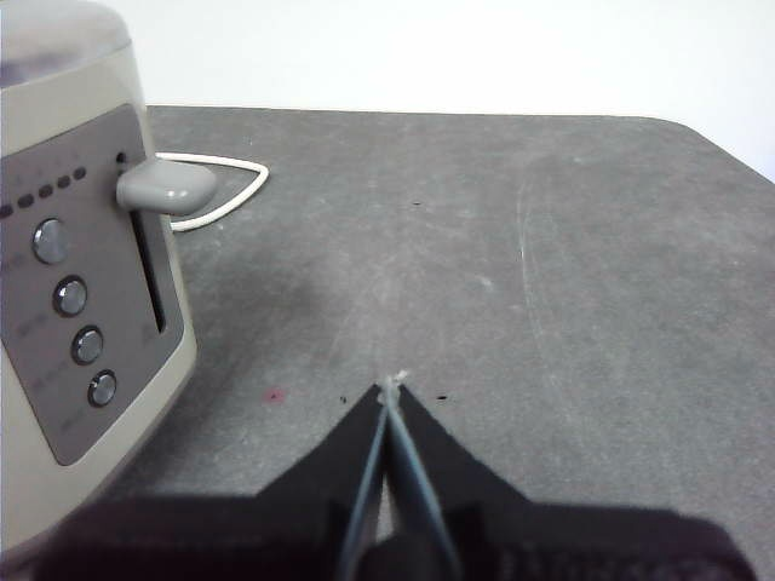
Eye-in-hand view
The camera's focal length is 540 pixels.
> What is the lateral distance, with direction, from the gripper tips to the grey lever button at pixel (160, 187) (centimeters)? Use a full sentence.
The sideways correction needed to align the end effector with the grey lever button at pixel (160, 187) is 8cm to the left.
> gripper pushed 10cm where it points... still short of the toaster?
no
> How much more forward travel do the fingers need to be level with the grey lever button at pixel (160, 187) (centimeters)? Use a full sentence.
The remaining forward travel before the fingers are even with the grey lever button at pixel (160, 187) is 8cm.
> Looking at the wrist camera feed, what's the up/down separation between the grey lever button at pixel (160, 187) and the gripper's pointing line (centimeters)? Use a full sentence.
According to the wrist camera, the grey lever button at pixel (160, 187) sits relative to the claw's center line at 4cm up.
> L/R offset to the toaster from the tips (centimeters)? Use a full sentence.
The left-right offset of the toaster with respect to the end effector is 11cm to the left.
